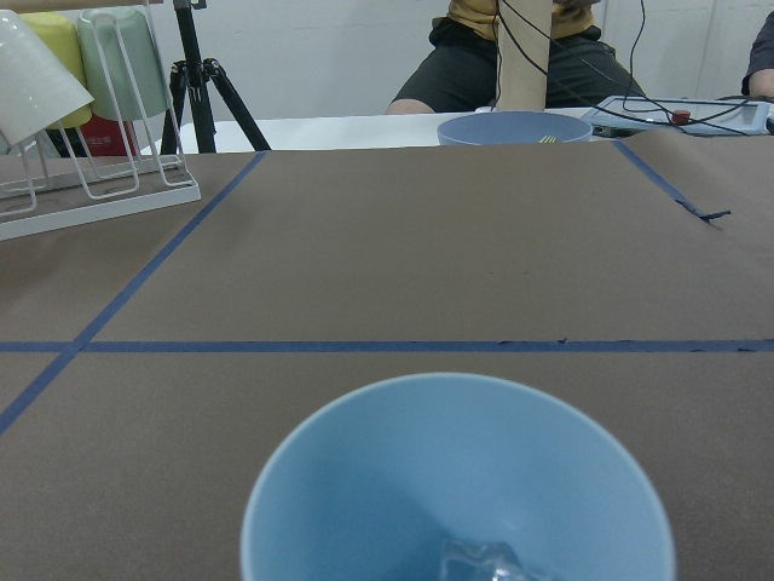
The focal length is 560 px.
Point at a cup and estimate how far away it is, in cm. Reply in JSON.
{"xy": [103, 27], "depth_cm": 47.0}
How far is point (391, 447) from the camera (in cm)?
14.0
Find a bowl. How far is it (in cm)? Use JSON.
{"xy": [415, 462], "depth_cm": 14.4}
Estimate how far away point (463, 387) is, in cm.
13.7
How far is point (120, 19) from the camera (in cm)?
47.5
